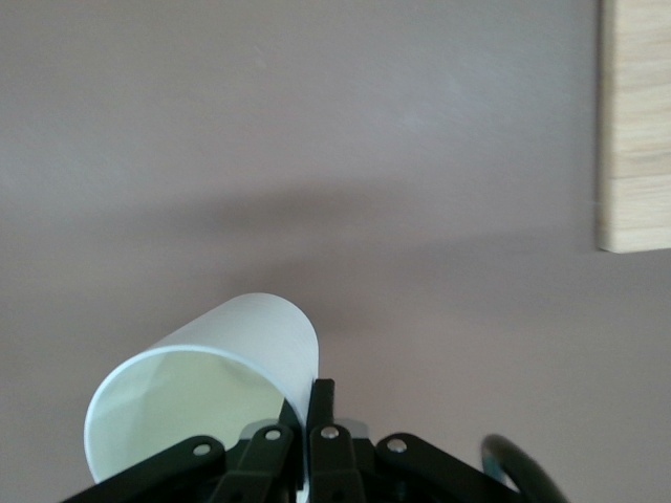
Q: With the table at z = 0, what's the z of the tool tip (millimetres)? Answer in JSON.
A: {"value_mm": 169}
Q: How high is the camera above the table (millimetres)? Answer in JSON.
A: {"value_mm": 313}
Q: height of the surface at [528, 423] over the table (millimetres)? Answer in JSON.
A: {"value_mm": 0}
